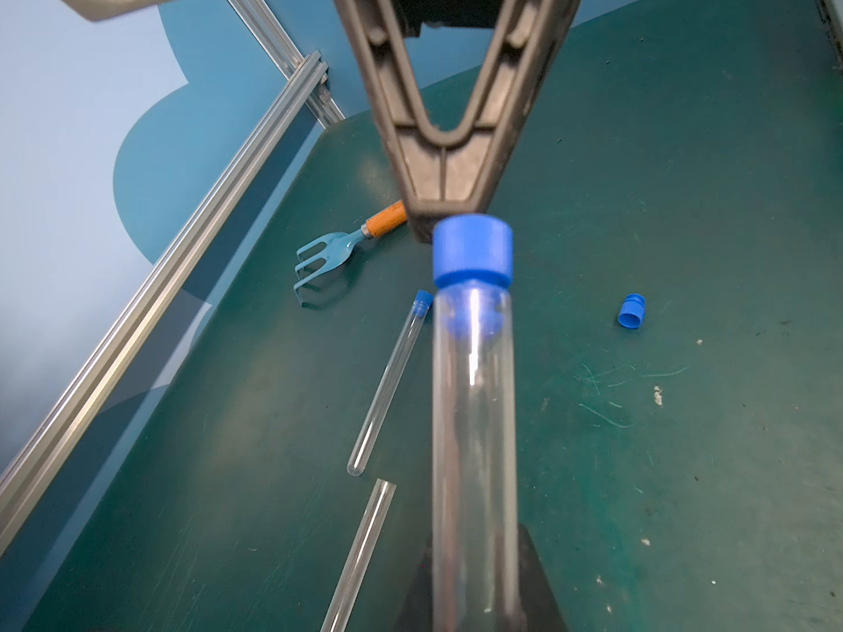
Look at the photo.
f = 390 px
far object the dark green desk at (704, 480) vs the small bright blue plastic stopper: The dark green desk.
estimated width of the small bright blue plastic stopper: 0.015 m.
